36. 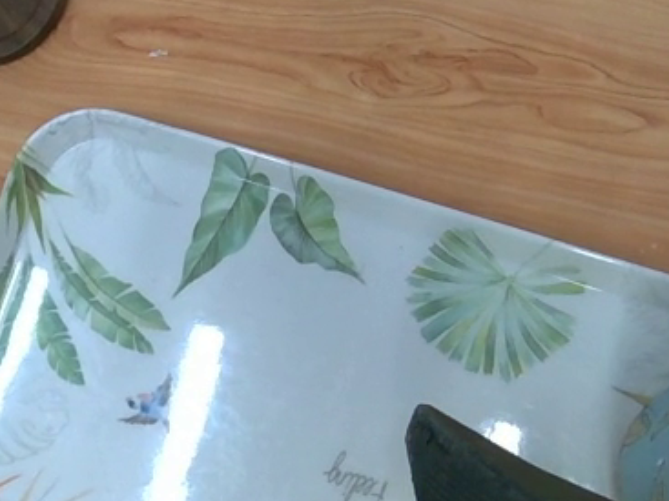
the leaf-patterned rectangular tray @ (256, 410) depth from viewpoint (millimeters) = 361
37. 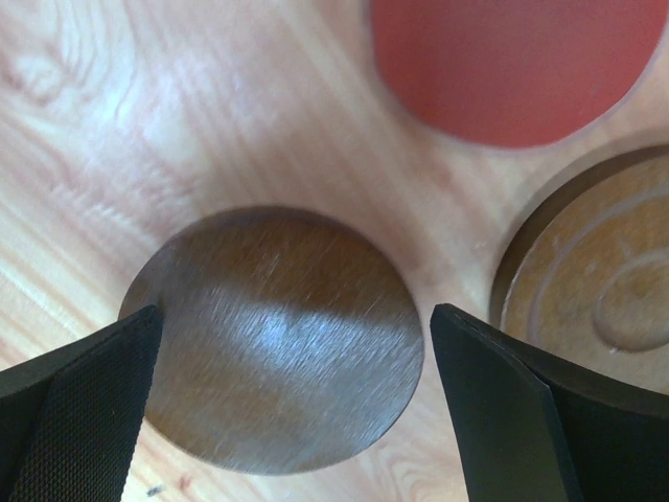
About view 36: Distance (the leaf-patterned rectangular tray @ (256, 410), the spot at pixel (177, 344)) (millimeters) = 50
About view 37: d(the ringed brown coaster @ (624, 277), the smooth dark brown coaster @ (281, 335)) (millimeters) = 121
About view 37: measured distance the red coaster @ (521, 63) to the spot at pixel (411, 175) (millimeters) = 46
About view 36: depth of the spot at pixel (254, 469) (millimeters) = 357
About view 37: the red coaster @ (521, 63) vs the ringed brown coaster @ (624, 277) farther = ringed brown coaster
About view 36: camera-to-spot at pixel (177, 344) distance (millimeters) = 371
